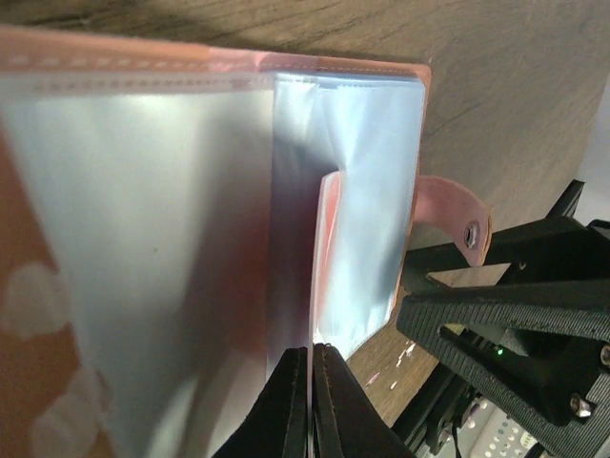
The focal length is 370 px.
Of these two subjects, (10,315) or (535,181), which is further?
(535,181)

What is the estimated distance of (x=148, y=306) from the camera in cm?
8.2

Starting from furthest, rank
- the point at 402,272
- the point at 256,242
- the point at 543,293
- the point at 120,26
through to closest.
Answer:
the point at 402,272 > the point at 543,293 > the point at 256,242 > the point at 120,26

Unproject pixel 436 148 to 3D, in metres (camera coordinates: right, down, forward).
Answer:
(0.055, -0.036, 0.162)

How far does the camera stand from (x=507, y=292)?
124 millimetres

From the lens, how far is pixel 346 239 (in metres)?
0.13

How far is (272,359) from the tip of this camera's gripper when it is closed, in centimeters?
3.0

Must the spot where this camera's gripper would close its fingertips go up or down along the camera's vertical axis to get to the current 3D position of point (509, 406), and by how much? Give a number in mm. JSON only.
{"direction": "down", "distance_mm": 27}

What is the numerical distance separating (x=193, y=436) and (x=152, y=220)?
0.235ft

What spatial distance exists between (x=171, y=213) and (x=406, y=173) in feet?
0.31

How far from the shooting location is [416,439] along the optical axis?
1.002ft

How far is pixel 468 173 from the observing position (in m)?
0.20

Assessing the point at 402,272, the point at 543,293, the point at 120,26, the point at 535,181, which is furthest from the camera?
the point at 535,181

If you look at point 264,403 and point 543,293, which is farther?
point 543,293

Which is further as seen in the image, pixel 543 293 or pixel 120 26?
pixel 543 293

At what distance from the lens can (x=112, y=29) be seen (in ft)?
0.20

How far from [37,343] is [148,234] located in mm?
28

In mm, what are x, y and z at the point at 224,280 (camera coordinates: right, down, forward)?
(-22, 12, 95)

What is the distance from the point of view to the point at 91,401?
8.1 cm

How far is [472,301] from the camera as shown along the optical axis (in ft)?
0.41

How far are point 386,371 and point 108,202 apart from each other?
0.604 ft

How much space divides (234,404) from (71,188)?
0.278ft

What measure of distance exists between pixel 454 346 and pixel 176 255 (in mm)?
103

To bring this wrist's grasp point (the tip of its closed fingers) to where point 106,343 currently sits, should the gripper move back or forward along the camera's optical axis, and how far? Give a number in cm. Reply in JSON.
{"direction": "back", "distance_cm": 1.7}

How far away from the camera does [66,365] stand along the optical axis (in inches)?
2.89

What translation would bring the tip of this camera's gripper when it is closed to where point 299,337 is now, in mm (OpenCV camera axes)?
(-4, 0, 27)

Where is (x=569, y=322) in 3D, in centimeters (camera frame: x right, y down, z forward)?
(7.9, 2.7, 11.2)
